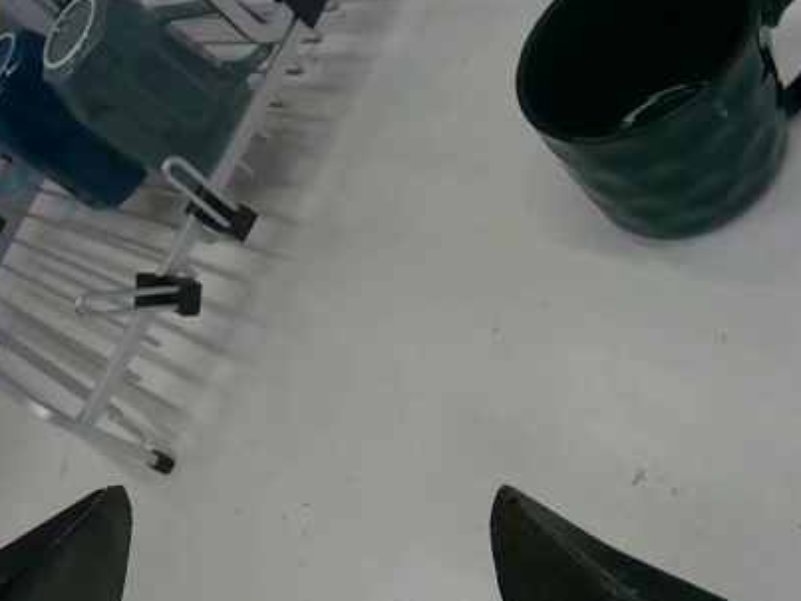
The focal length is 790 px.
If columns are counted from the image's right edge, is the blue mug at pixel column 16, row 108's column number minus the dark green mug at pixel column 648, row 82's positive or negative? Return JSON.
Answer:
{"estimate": "positive"}
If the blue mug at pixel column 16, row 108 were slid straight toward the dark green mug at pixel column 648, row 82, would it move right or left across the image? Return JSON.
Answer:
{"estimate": "right"}
